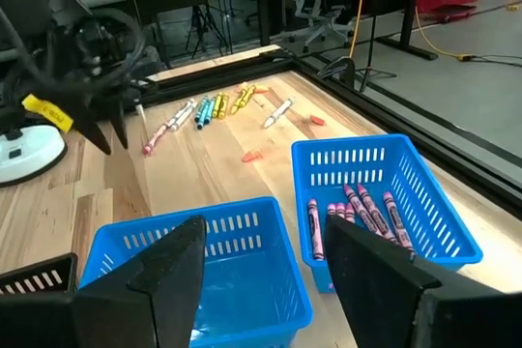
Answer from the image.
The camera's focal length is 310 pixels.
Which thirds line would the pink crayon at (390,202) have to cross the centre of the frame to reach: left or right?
Left

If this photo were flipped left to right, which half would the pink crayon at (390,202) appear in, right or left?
Left

